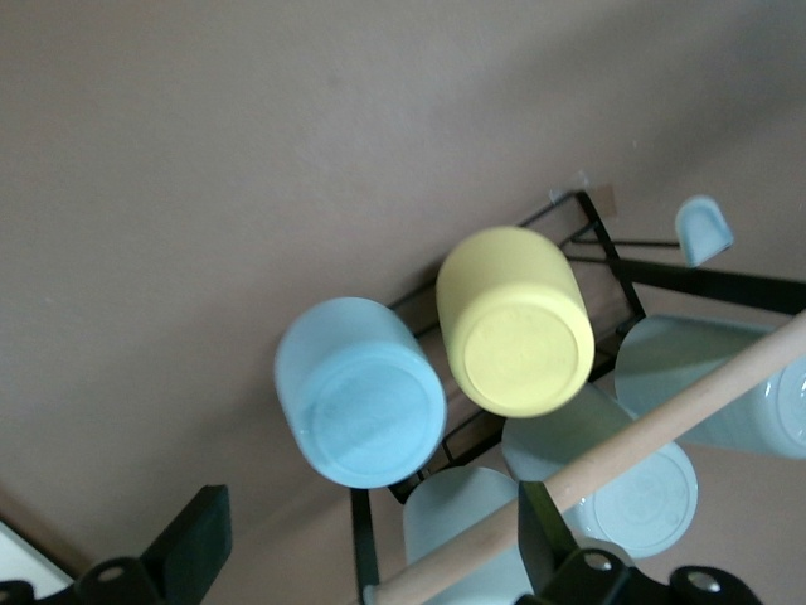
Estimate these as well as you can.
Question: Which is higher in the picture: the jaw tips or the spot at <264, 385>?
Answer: The spot at <264, 385>

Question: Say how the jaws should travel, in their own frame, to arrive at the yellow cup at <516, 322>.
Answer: Right: 5.3 cm / up: 5.4 cm / forward: 3.1 cm

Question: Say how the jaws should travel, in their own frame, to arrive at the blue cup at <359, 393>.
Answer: Left: 0.8 cm / up: 2.8 cm / forward: 2.3 cm

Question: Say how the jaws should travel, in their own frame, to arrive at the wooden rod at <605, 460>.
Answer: Right: 8.6 cm / up: 0.2 cm / forward: 2.1 cm

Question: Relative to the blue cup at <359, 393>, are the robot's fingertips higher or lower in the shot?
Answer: Lower

